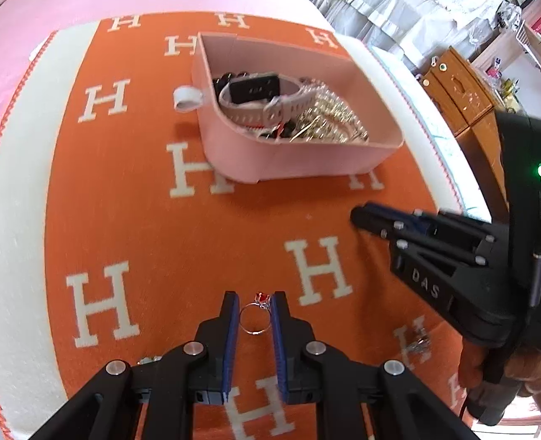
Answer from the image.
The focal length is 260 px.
**Tell me how far into the scene the spot at (266, 228) sits, measured from the camera. No need to be exact.**
0.20 metres.

**Please tell me whether the spot at (346, 42) or the spot at (59, 290) is farther from the camera.**
The spot at (346, 42).

**Is the spot at (321, 223) nearer the camera than the spot at (218, 240) is? Reply YES or NO.**
NO.

**I want to know how far the spot at (259, 149) is from the camera. No need to be exact.**
0.17 metres.

**I want to know how far the spot at (340, 51) is from the camera. No need to be exact.**
0.38 metres.

